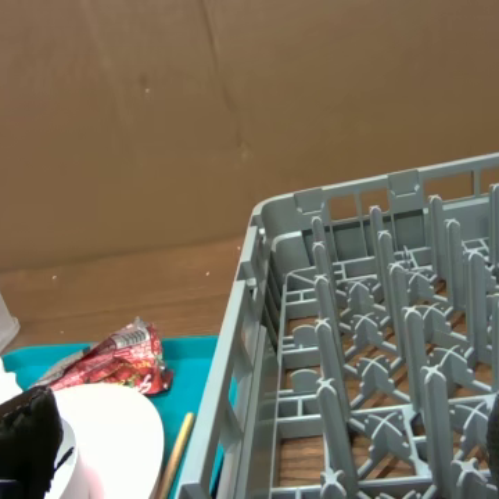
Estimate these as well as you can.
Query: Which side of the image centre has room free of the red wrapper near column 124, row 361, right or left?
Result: right
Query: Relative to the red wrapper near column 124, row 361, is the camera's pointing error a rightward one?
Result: yes
